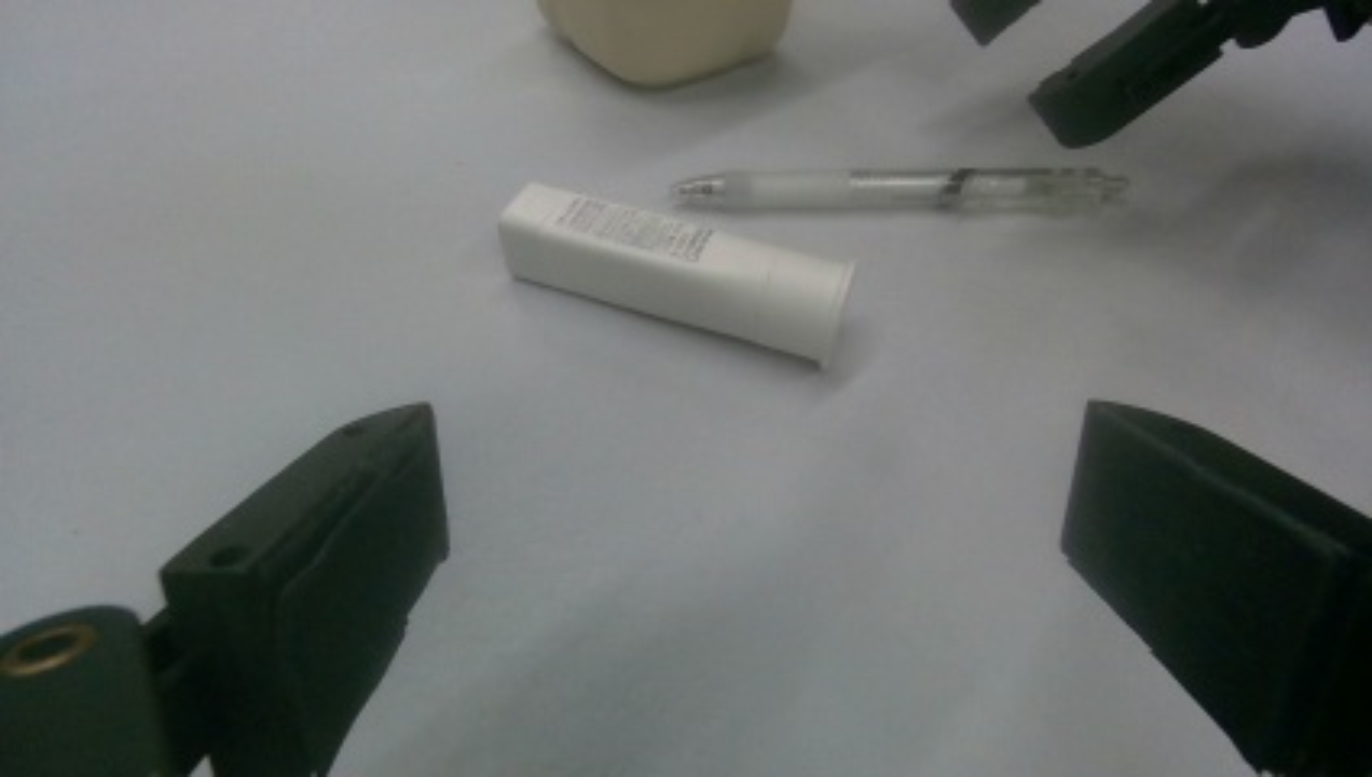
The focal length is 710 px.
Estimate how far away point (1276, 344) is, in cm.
19.3
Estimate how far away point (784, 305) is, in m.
0.16
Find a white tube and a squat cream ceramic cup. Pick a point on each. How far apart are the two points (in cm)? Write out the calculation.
White tube: at (613, 250), depth ≈ 17.1 cm
Squat cream ceramic cup: at (664, 40), depth ≈ 23.8 cm
Gap in the image plane ≈ 8.5 cm
Depth gap = 23.8 − 17.1 = 6.7 cm
Distance = √(gap in the image plane² + depth gap²) = √(8.5² + 6.7²) = 10.8 cm
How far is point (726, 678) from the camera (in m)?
0.13
